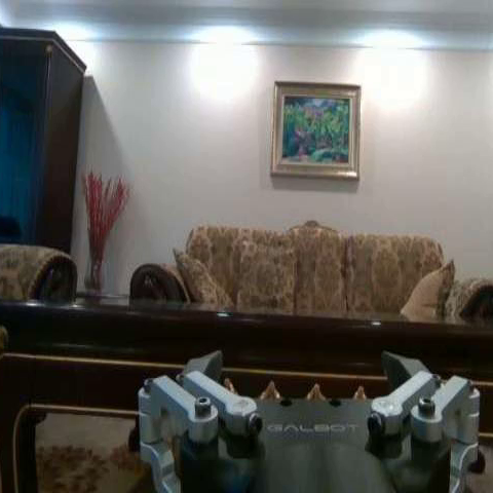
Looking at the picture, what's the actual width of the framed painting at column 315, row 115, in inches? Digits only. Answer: 30.2
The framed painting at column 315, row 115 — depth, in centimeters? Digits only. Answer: 300.4
